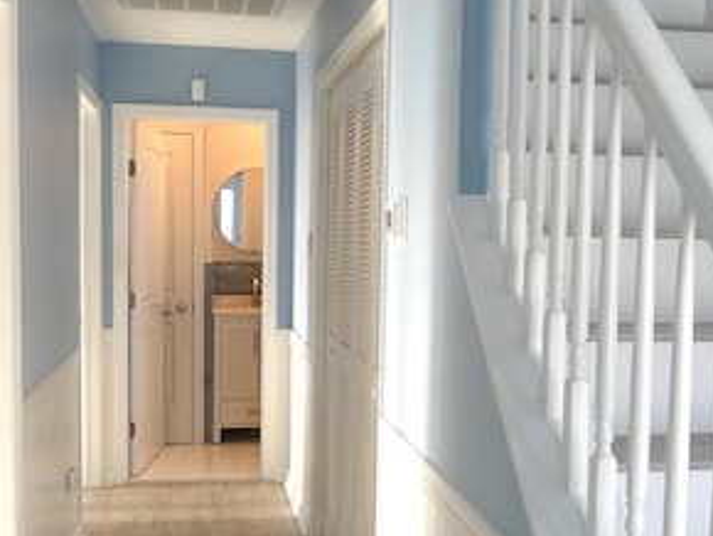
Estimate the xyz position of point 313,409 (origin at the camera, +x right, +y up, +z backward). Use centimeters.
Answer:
(-20, -66, -448)

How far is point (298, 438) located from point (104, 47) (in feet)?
7.54

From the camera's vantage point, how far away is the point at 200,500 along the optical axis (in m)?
5.10

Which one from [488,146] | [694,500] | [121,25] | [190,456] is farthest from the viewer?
[190,456]

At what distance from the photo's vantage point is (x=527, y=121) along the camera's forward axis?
181 cm

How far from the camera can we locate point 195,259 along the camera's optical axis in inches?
264

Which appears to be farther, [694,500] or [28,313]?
[28,313]

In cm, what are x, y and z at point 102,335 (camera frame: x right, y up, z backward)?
(-137, -37, -526)

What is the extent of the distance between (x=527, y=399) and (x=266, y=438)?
415 cm

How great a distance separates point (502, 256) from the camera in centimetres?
170

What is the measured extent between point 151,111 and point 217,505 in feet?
6.92

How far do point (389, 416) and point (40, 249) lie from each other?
1414 millimetres

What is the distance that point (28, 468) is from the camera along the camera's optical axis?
3139mm

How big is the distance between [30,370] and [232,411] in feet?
11.2

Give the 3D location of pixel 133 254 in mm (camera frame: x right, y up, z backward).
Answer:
(-1226, 68, -5420)

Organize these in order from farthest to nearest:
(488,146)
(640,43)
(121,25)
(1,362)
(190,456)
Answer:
(190,456), (121,25), (1,362), (488,146), (640,43)

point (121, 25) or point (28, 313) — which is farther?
point (121, 25)

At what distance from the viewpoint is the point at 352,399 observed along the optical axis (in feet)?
12.1

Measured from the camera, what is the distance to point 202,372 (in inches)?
259

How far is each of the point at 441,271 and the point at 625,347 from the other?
633 millimetres

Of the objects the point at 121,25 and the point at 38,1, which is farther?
the point at 121,25

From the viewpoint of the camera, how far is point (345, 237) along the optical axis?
153 inches

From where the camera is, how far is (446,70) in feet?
7.26
